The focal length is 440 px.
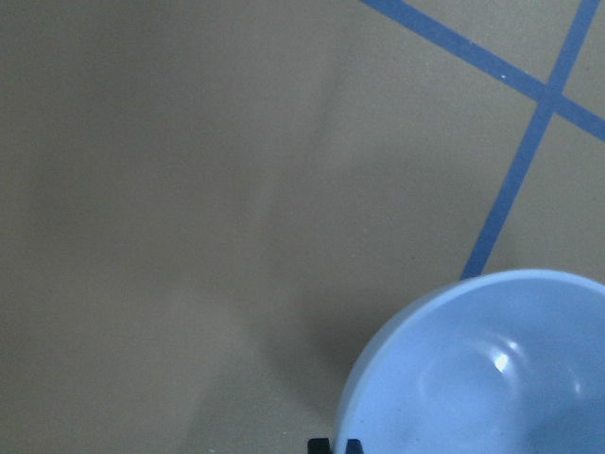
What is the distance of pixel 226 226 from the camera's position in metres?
0.204

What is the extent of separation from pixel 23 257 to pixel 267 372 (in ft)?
0.399

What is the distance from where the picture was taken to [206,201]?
0.201 metres

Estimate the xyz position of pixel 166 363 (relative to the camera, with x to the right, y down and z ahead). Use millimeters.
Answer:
(-63, 63, 205)

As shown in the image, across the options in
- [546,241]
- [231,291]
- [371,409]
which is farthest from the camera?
[546,241]

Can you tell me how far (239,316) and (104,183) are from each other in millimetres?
86

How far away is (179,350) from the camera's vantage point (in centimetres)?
20.5

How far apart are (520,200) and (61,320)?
229mm

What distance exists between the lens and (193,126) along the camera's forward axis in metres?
0.197

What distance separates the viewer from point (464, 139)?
0.718 ft

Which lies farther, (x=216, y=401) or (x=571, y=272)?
(x=571, y=272)

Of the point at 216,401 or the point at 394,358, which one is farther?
the point at 216,401

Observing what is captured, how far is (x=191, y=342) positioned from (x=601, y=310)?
0.177m

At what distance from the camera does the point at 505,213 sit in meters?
0.226

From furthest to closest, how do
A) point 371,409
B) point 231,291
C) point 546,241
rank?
point 546,241 → point 231,291 → point 371,409

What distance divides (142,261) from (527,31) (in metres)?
0.219

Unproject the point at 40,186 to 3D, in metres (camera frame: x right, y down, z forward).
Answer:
(-0.113, -0.018, 0.189)

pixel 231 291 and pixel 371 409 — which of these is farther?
pixel 231 291

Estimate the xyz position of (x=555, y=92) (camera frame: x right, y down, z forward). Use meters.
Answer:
(0.130, -0.070, 0.225)

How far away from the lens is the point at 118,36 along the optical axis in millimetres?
189

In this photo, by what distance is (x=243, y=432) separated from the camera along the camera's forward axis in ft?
0.702

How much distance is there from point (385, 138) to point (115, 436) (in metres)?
0.190

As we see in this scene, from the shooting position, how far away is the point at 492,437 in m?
0.200
